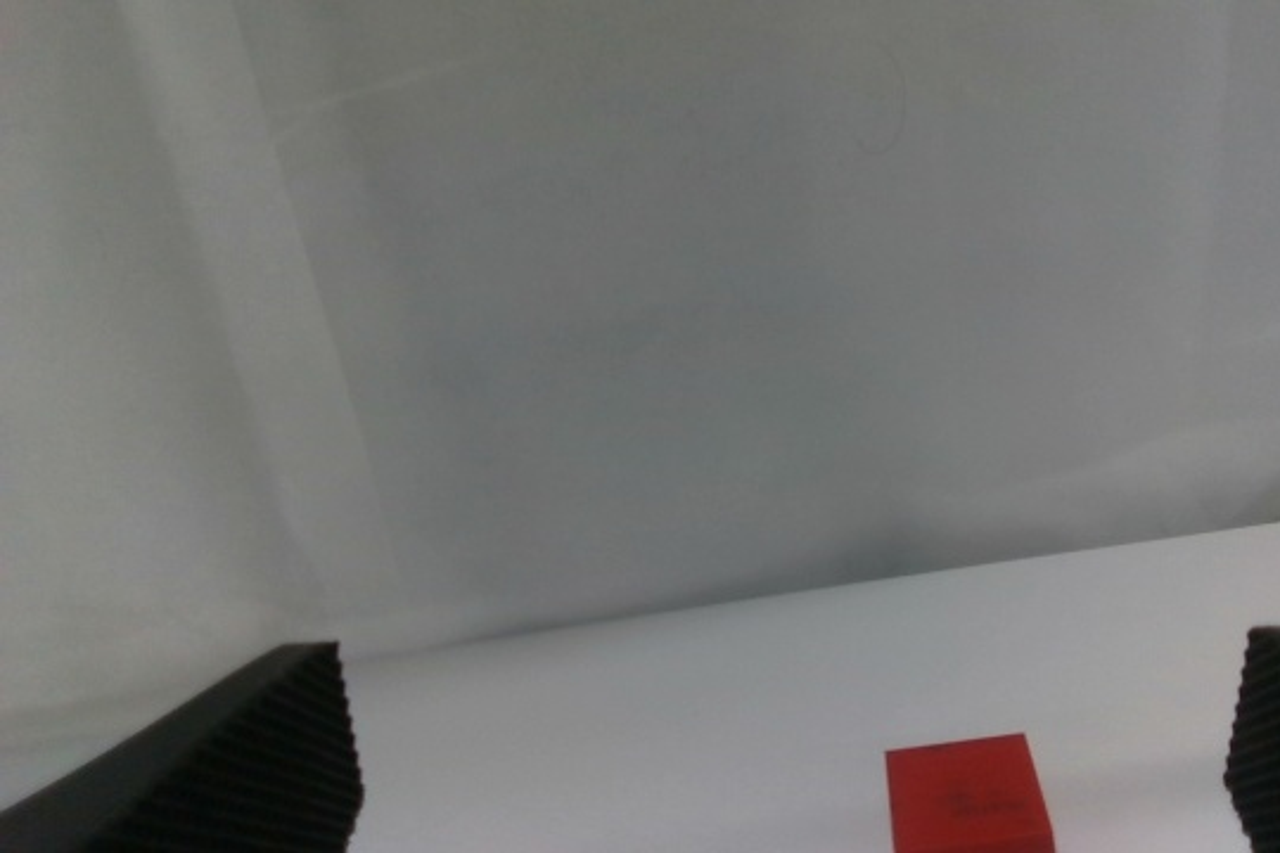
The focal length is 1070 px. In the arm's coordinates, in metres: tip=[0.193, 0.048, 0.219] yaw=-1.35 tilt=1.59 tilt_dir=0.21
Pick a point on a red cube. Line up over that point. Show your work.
Red cube: pixel (965, 794)
Going straight down, the gripper lands: below the image
Gap right in the image ~ 0.036 m
Gap up in the image ~ 0.197 m
Image right, in the arm's axes = (cos(yaw), sin(yaw)) = (cos(-1.35), sin(-1.35)) = (0.219, -0.976)
Image up, in the arm's axes = (-sin(yaw), cos(yaw)) = (0.976, 0.219)
Move = gap right * image right + gap up * image up = 0.036 * (0.219, -0.976) + 0.197 * (0.976, 0.219) = (0.200, 0.008) m
New position = tip + move = (0.193, 0.048) + (0.200, 0.008) = (0.393, 0.056) m
Distance to move = sqrt(0.200**2 + 0.008**2) = 0.200 m
Lined up before the move (within 0.02 m)? 0.200 >= 0.02, so no
